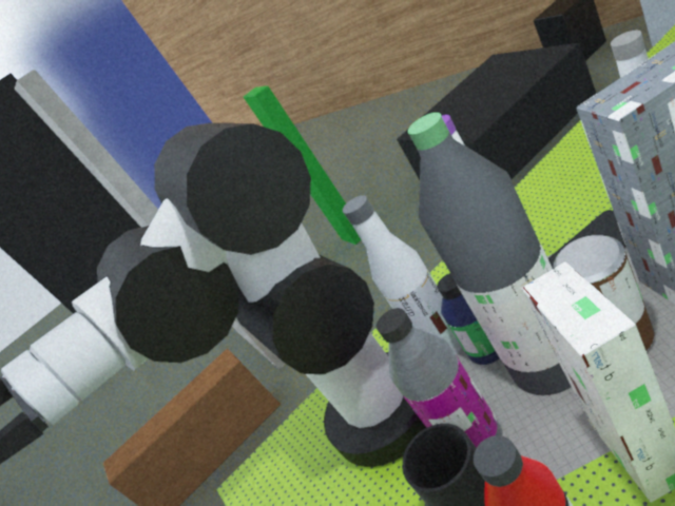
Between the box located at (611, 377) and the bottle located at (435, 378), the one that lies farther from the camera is the bottle.
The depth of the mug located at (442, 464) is 542 mm.
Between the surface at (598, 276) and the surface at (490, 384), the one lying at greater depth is the surface at (490, 384).
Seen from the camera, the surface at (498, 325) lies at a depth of 525 mm.
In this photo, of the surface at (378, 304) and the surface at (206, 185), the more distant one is the surface at (378, 304).
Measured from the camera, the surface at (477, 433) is 533 mm away.
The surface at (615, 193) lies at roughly 539 mm from the camera.
